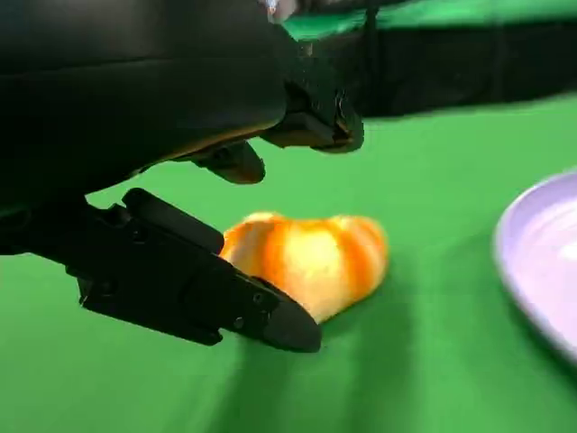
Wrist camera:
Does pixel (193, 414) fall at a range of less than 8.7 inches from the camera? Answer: yep
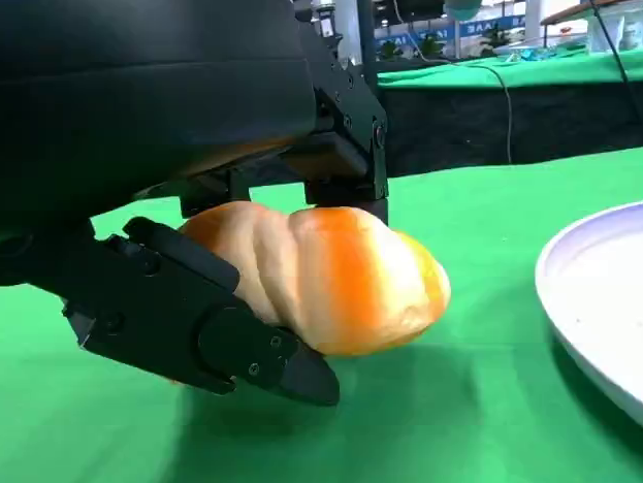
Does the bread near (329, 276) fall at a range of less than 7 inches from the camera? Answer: yep
